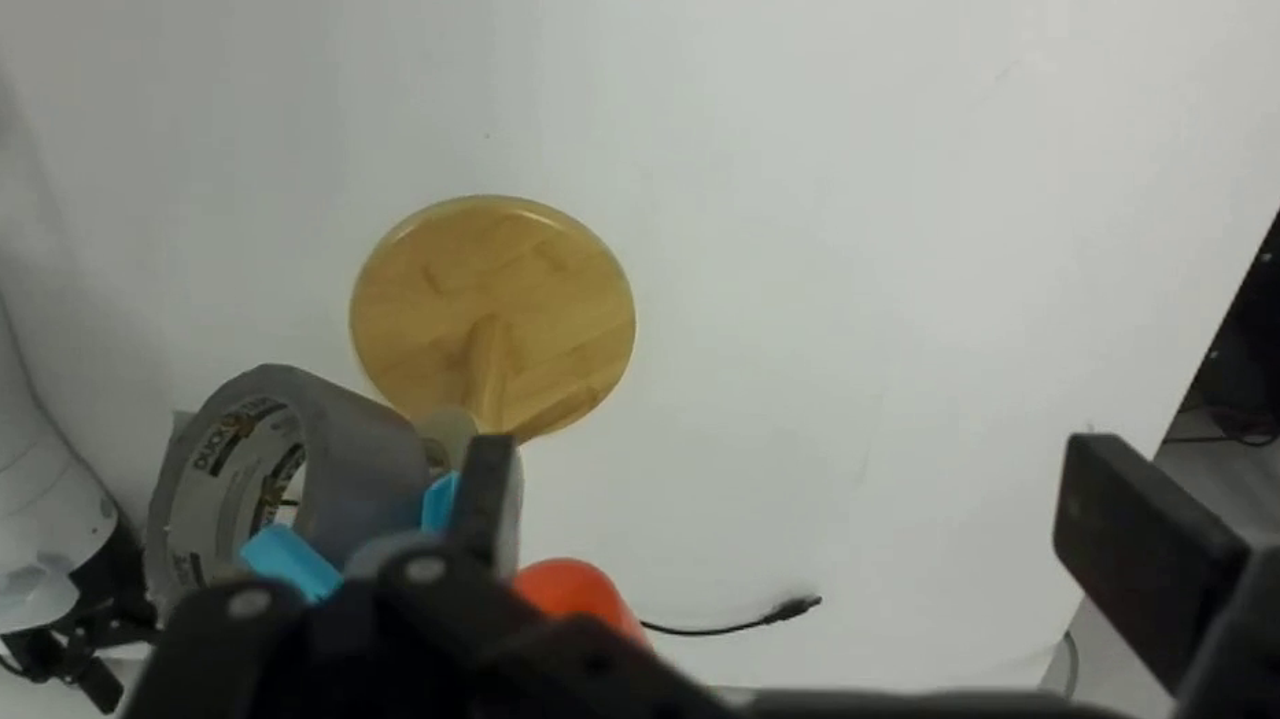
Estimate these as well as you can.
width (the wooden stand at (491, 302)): 6.5 inches
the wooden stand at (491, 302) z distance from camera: 22.4 inches
